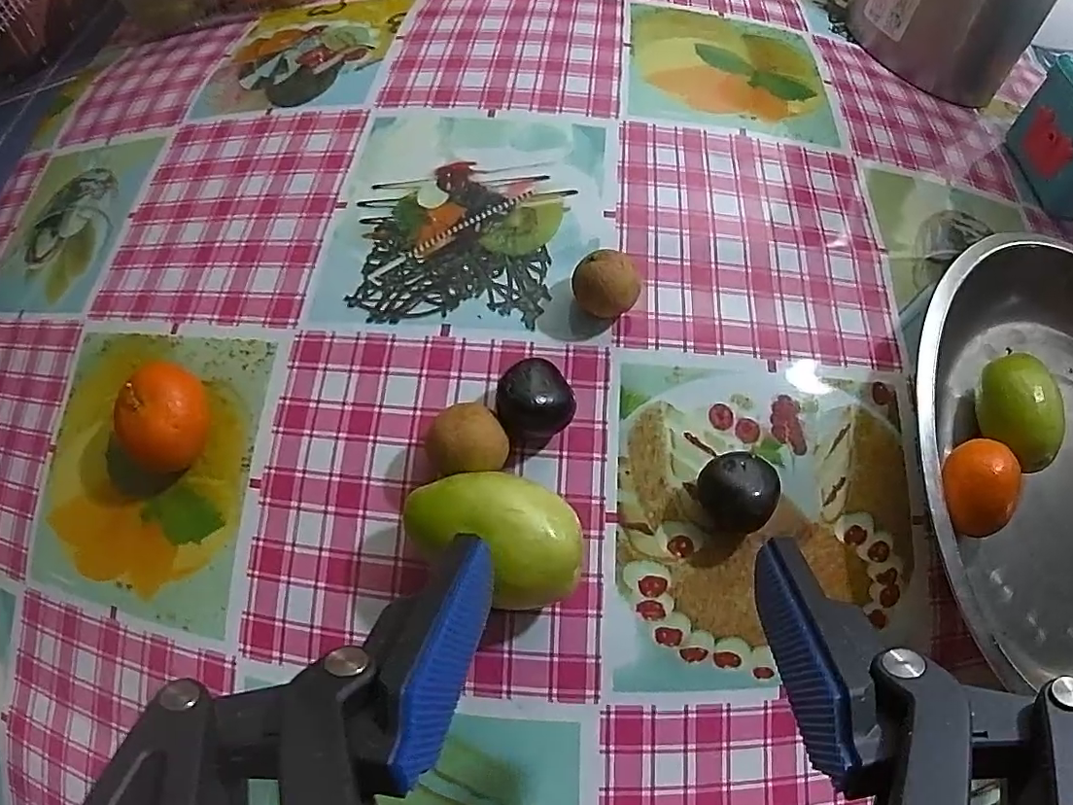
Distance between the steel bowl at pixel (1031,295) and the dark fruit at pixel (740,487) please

It's about 0.192 m.

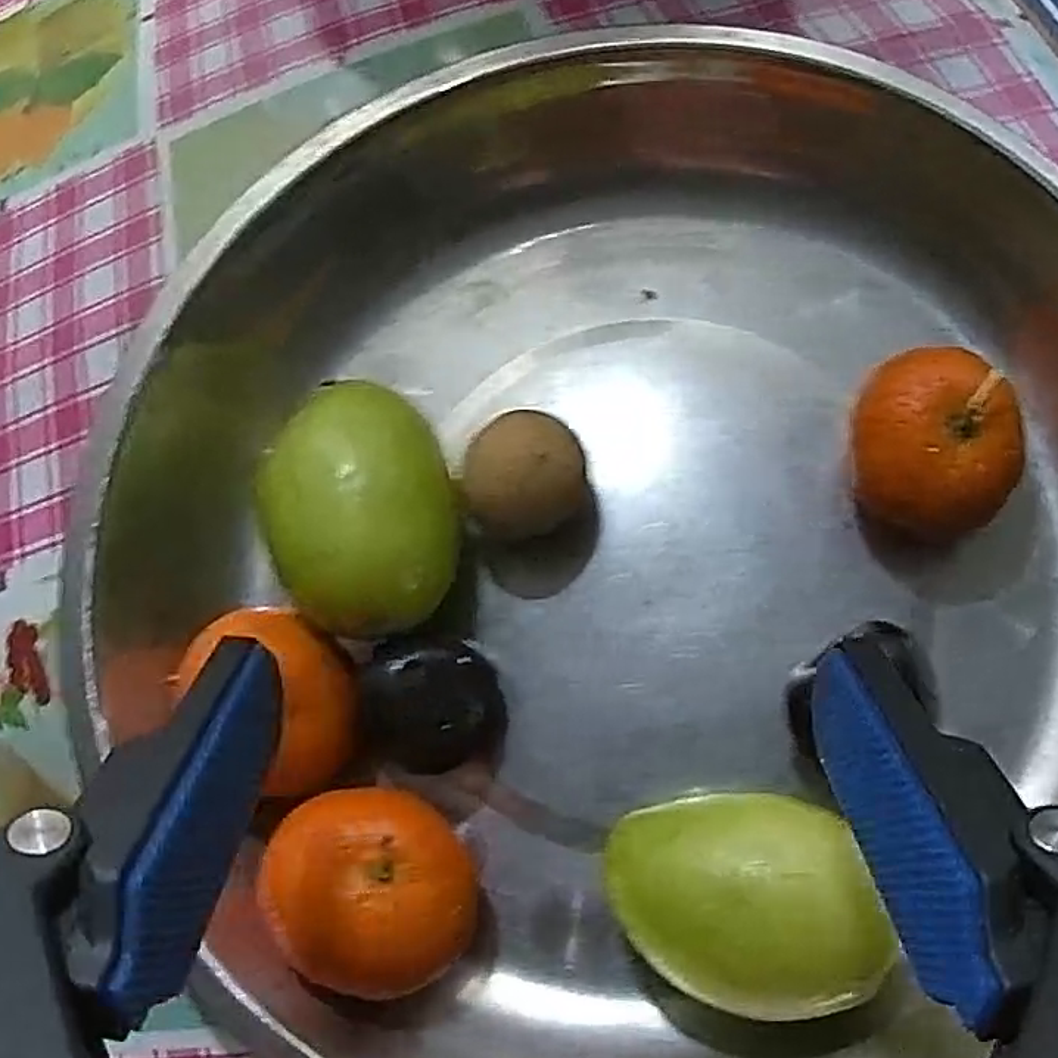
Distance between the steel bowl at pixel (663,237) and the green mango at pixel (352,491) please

It's about 0.095 m.

